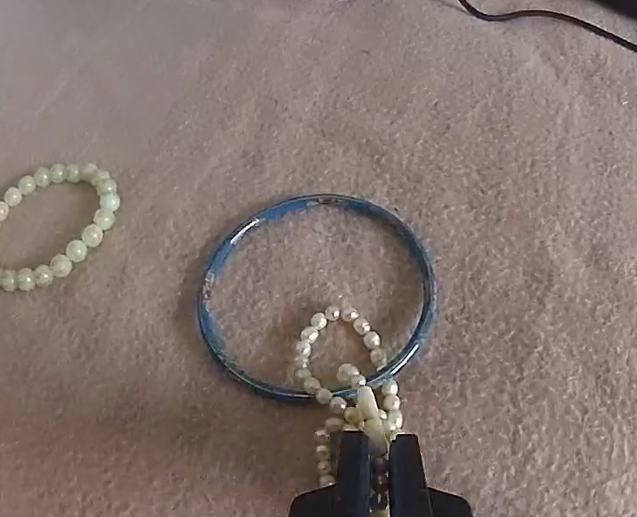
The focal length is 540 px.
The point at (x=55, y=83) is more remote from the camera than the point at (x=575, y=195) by 64 mm.
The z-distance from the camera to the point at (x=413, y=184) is 182 mm.
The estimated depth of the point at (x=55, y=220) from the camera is 188 mm.
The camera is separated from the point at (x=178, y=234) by 178 mm.
